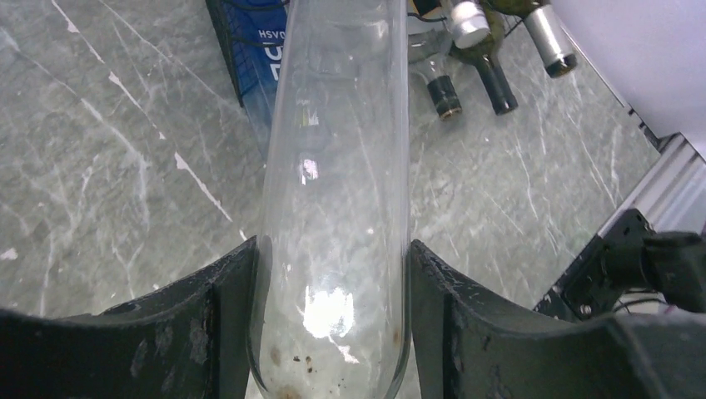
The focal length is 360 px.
The range from the camera to the surface at (610, 278) is 50 centimeters.
The distance of the bottle near (333, 165) from the surface at (389, 56) is about 6 centimeters.
Measured from the camera, the bottle near (333, 165) is 15 centimeters away.
A string stretched from the surface at (589, 228) to the surface at (553, 185) would measure 8 centimeters.
Of the surface at (325, 147) and the surface at (553, 185), the more distant from the viewpoint is the surface at (553, 185).
